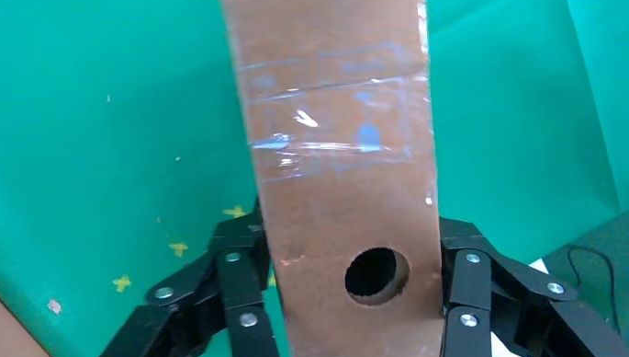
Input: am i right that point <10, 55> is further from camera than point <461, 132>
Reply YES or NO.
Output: NO
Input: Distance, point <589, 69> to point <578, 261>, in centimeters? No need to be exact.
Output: 22 cm
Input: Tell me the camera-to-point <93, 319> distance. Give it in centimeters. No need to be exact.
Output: 34 cm
